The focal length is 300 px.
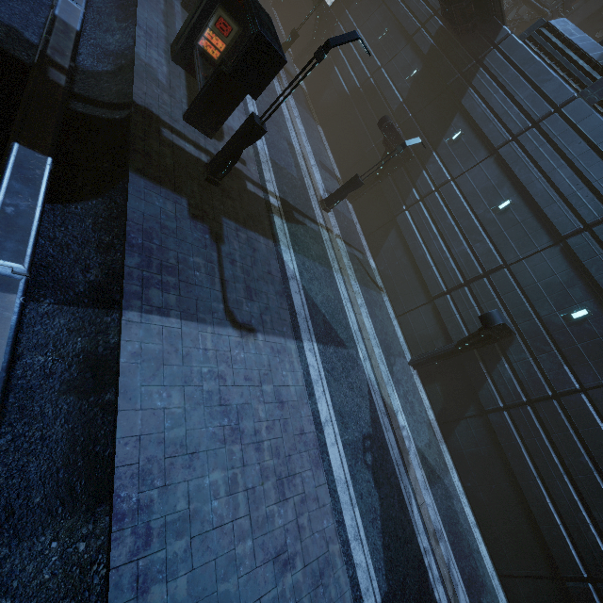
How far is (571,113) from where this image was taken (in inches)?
553

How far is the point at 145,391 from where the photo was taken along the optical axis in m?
5.44

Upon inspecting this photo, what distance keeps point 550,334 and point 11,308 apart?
1773cm

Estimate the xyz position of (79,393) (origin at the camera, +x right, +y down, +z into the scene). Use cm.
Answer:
(-383, 159, 521)

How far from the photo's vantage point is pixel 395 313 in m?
18.0

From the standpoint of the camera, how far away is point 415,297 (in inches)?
679

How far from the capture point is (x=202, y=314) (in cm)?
718

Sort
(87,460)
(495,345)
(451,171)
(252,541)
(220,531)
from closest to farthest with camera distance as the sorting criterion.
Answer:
(87,460), (220,531), (252,541), (495,345), (451,171)

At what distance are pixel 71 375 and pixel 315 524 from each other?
6.00 m

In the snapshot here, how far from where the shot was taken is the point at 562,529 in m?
11.5

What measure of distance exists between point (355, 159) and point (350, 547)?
73.8 feet

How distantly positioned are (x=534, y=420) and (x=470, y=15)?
21833 mm

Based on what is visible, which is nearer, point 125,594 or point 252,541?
point 125,594

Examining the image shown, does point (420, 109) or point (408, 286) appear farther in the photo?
point (420, 109)

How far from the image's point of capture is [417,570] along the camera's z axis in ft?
29.1

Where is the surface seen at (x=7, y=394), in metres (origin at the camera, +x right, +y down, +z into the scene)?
(-4.74, 1.49, 4.86)

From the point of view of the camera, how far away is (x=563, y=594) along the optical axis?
11.3 meters

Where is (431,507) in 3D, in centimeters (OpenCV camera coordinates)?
(474, 754, 1104)

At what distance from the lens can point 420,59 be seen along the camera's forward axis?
67.0 ft

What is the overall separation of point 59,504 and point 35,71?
9329 millimetres

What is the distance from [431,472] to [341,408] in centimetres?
602

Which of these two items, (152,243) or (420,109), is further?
(420,109)

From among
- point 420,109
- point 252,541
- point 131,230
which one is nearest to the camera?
point 252,541
